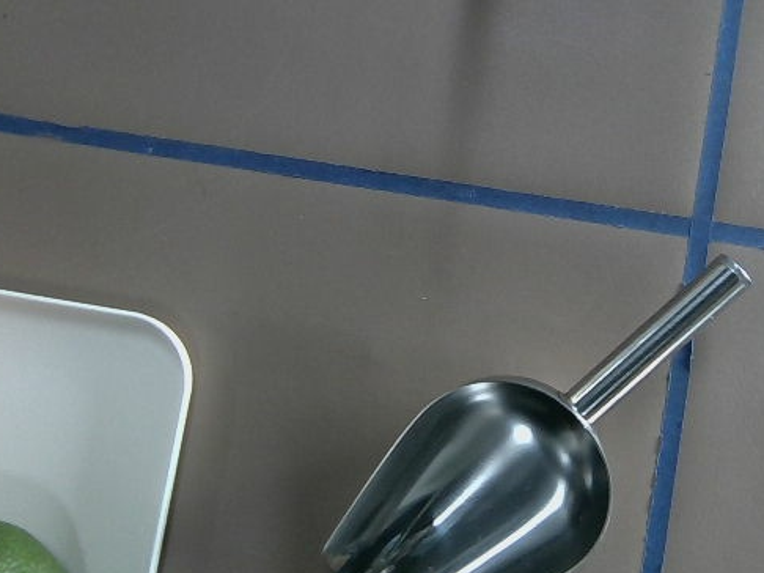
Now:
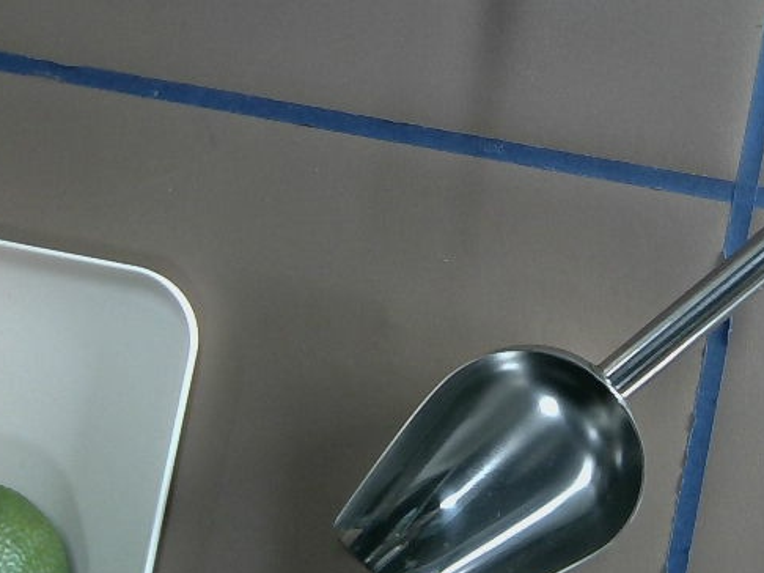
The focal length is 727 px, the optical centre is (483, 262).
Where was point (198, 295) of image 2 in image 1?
[192, 336]
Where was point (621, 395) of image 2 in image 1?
[587, 421]
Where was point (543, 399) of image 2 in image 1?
[516, 426]
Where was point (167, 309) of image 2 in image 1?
[162, 351]
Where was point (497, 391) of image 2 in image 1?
[473, 420]
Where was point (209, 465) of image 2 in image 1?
[204, 498]
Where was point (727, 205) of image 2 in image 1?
[684, 240]
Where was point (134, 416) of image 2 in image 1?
[132, 453]
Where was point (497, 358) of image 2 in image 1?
[471, 389]
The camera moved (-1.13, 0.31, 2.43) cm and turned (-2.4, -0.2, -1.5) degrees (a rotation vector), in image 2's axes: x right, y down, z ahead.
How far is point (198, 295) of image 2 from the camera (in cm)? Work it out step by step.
In image 1: (192, 336)
Lens distortion: small
With the camera's turn undone = (192, 336) rotated by (2.4, 0.2, 1.5) degrees = (194, 298)
Parallax in x = 194 - 198 = -4 px, too small to triangulate
Estimated depth ≈ 35.3 cm
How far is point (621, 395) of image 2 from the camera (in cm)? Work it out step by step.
In image 1: (587, 421)
Lens distortion: small
With the camera's turn undone = (587, 421) rotated by (2.4, 0.2, 1.5) degrees = (585, 392)
Parallax in x = 585 - 621 = -36 px
Pixels from centre = 585 - 483 = 102 px
Depth = (focal length · move right - pixels from centre · move ahead) / parallax = (727 · (-1.13) - 102 · 2.43) / (-36) = (-821.51 - 247.86) / (-36) = -1069.37 / (-36) = 29.7 cm
